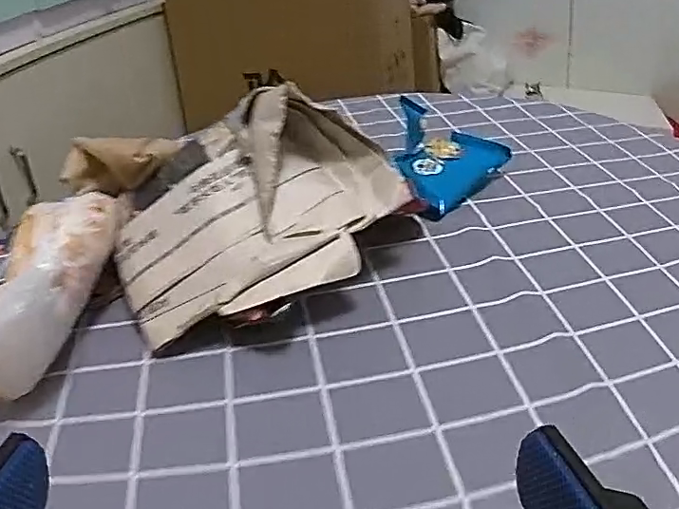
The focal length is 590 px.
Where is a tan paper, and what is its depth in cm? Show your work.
Position in the image: (260, 227)
Edge pixels: (133, 311), (367, 136)
Apparent span = √((367 - 133)² + (311 - 136)²) = 292 px
Real span ≈ 14.3 cm
Depth = focal length · real span / apparent span = 590 · 14.3 / 292 = 28.9 cm
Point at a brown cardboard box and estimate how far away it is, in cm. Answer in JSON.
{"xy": [324, 21], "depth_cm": 103.0}
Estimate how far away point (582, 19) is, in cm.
140.4
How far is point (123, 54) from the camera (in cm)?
107.7
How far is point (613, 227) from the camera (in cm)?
30.5
